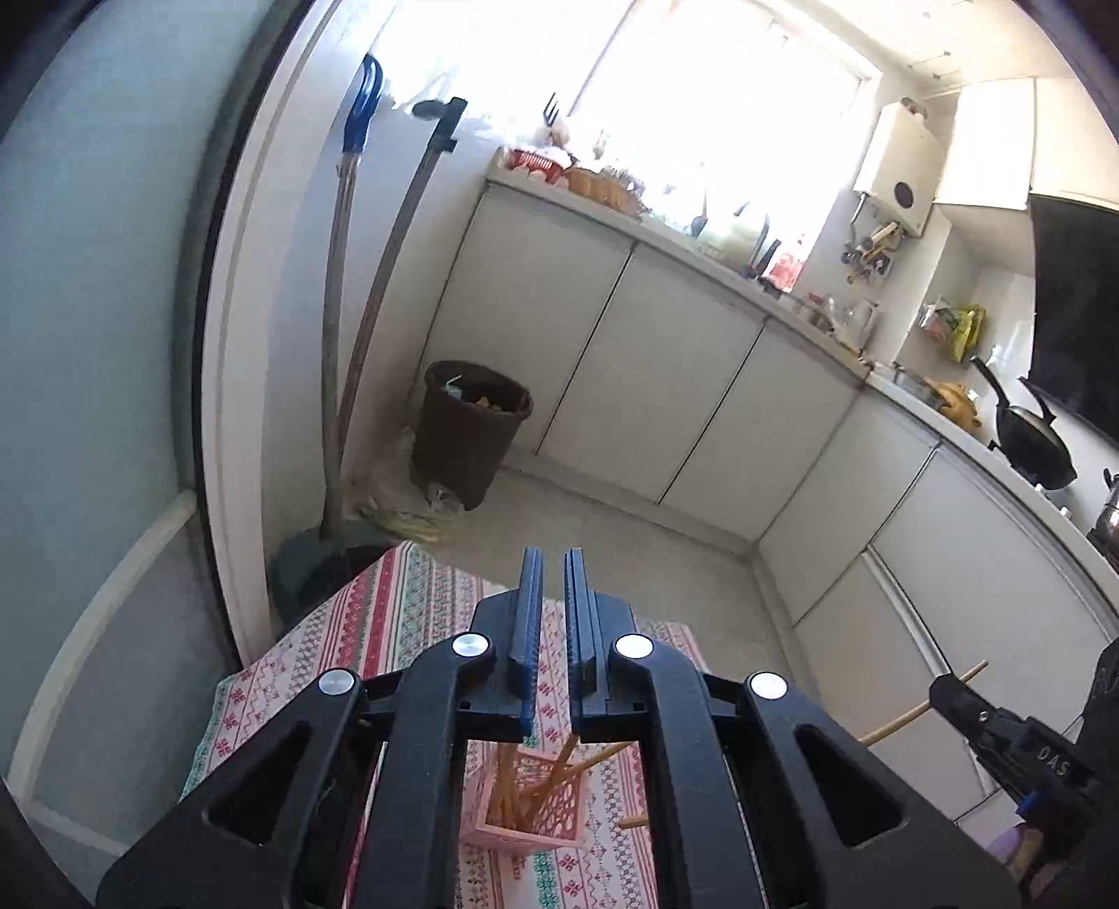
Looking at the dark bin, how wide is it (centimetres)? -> 21.0 centimeters
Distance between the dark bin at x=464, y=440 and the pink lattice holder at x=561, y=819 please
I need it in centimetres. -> 76.0 centimeters
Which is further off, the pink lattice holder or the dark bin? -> The dark bin
